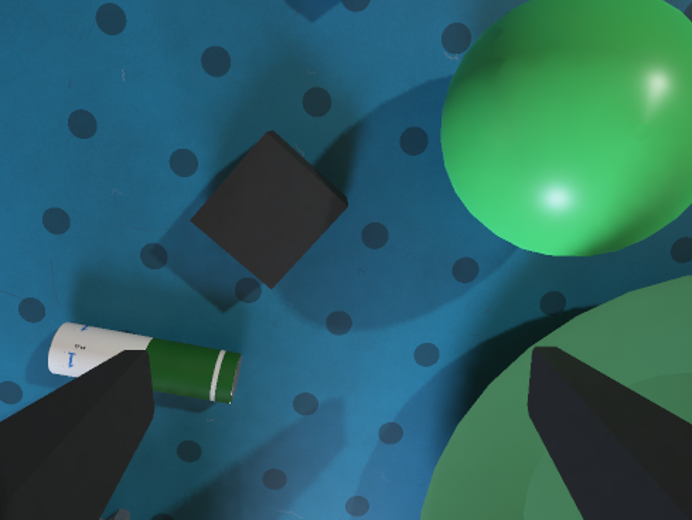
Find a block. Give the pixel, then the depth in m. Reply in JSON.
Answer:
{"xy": [270, 208], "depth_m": 0.137}

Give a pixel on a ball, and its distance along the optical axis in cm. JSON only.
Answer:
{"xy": [585, 121], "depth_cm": 9.4}

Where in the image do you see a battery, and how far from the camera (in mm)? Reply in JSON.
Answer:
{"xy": [166, 356], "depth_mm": 151}

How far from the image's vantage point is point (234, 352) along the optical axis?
164 mm

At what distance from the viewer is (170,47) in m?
0.141

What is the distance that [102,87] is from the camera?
0.144 m

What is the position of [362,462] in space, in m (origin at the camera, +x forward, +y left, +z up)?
(0.174, -0.005, -0.063)

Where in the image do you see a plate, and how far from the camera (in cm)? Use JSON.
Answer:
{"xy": [654, 349], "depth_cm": 15.5}

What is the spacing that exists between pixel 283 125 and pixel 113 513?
134 mm

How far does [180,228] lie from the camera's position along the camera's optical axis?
0.154 m

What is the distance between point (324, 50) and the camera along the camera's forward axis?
142mm

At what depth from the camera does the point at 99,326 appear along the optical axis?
0.161 m

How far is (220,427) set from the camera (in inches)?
6.70

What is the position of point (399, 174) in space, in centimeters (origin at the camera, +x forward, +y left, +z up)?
(15.1, -1.5, 2.3)

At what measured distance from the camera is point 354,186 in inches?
5.97
